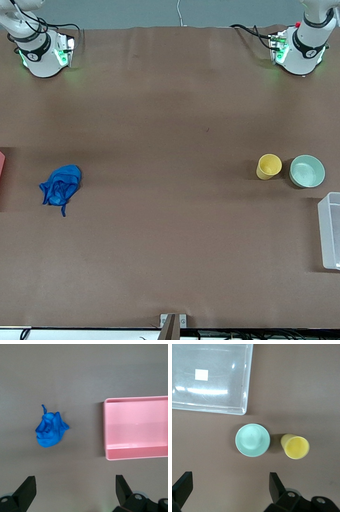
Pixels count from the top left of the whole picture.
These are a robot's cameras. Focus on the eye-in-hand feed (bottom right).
The Euclidean distance from the gripper fingertips to the cup near (295,446) is 38.6 centimetres.
To be level with the bowl near (252,440), the gripper must still advance 35.1 centimetres.
Relative to the jaws, the side-to-side position of the bowl near (252,440) is 5.9 centimetres right.
